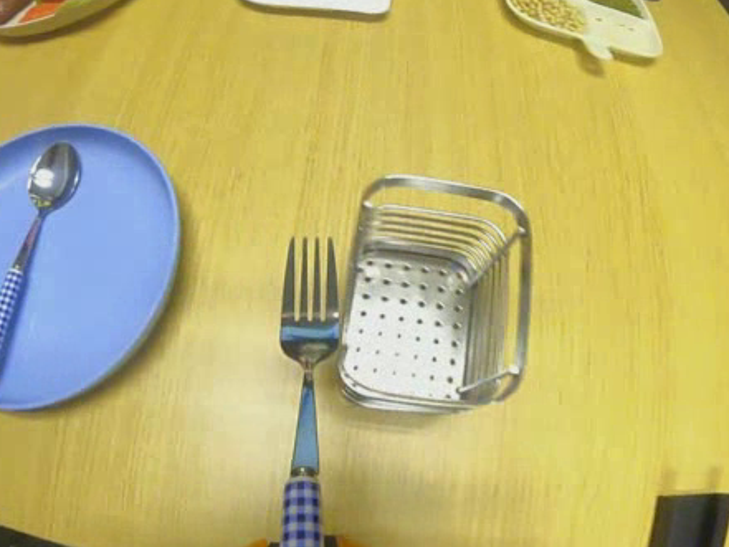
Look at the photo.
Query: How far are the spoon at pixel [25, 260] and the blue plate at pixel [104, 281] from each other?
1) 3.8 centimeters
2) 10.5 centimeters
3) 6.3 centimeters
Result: 3
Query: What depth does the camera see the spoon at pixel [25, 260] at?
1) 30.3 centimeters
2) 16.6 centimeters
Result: 1
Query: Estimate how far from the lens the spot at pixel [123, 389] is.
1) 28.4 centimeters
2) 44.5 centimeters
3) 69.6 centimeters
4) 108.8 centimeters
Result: 1
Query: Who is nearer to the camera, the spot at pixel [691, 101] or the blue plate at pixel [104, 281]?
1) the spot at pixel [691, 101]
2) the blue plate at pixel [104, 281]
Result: 2
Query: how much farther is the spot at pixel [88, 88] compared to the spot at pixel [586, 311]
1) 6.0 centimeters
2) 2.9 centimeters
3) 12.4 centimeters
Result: 1
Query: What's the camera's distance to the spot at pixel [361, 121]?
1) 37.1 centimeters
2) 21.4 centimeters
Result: 1
